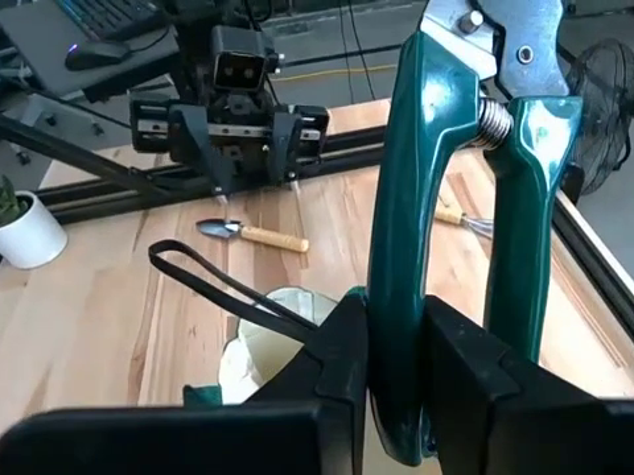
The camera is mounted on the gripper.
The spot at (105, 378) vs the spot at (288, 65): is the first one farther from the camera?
No

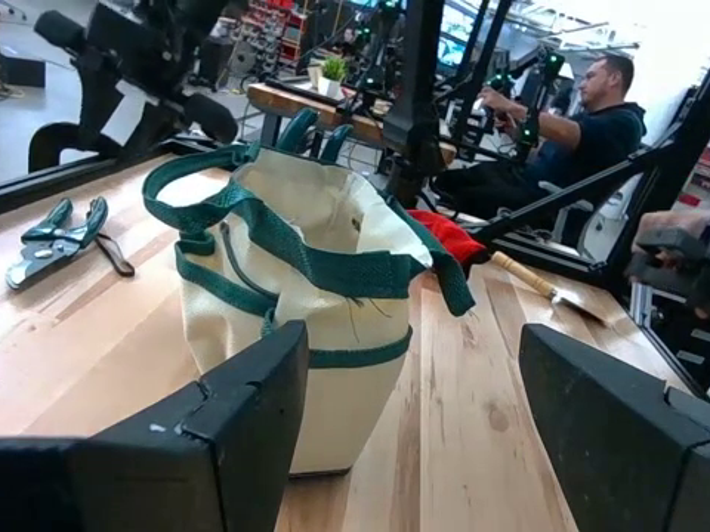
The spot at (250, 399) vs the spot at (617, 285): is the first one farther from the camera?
No

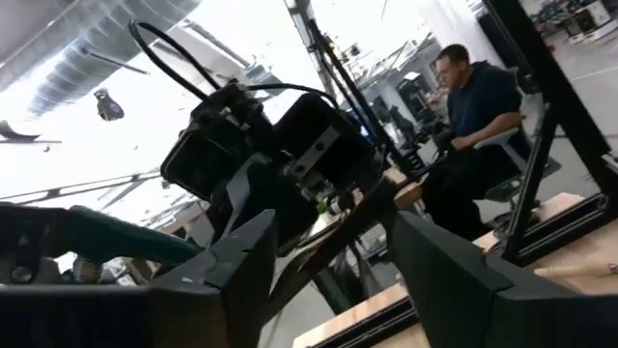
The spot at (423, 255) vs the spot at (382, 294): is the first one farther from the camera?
No

